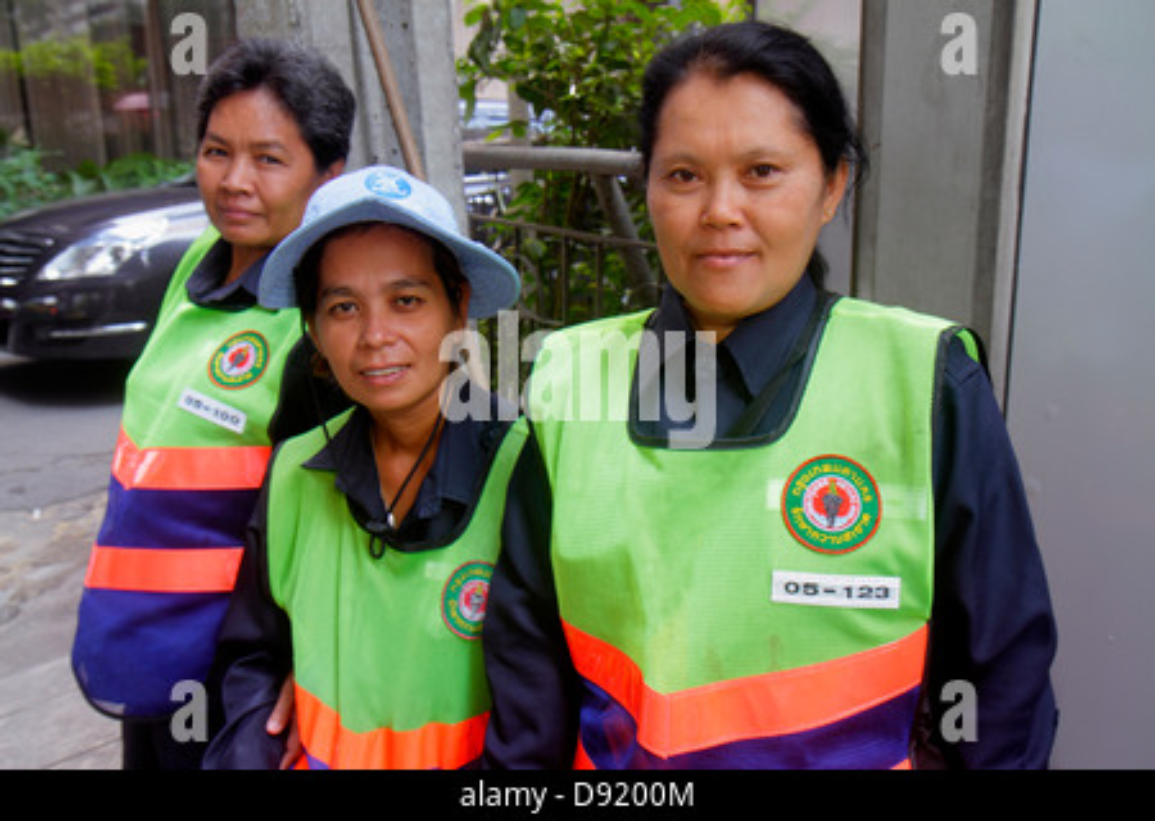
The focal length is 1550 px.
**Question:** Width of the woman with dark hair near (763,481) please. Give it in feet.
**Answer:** 1.5 feet.

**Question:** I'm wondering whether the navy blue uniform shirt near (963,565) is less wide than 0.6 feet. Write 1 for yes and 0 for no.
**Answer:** 0

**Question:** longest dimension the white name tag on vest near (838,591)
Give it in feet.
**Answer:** 0.4 feet.

